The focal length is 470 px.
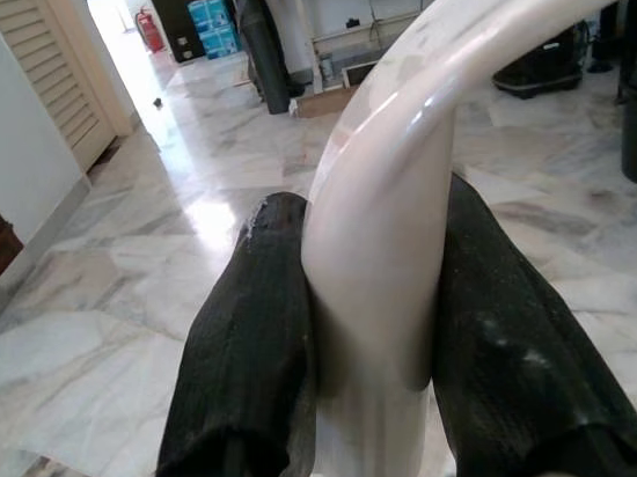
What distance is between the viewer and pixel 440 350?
6.3 centimetres

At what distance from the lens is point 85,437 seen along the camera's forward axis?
103.0cm

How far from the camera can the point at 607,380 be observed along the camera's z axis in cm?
6.4

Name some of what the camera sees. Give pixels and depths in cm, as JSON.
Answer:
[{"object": "white curved grip", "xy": [389, 217], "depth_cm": 5.8}]

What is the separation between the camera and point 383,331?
0.066 meters

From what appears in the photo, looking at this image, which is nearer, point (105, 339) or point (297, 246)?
point (297, 246)

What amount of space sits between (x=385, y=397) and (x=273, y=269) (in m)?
0.029

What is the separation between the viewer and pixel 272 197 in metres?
0.084

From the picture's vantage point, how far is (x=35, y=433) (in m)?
1.071

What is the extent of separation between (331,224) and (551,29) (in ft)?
0.135

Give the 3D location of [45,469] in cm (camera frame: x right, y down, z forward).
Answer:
(-57.2, 48.4, 99.0)

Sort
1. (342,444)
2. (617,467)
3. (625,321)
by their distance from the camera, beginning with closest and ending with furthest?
(617,467), (342,444), (625,321)

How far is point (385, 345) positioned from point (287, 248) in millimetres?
20

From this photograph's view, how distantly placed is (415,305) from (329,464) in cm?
4.4

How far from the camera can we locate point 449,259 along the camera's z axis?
0.065 metres

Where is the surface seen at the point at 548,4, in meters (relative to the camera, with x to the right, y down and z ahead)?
(0.031, -0.032, 0.062)

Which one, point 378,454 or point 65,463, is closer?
point 378,454

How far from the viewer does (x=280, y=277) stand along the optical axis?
0.207 feet
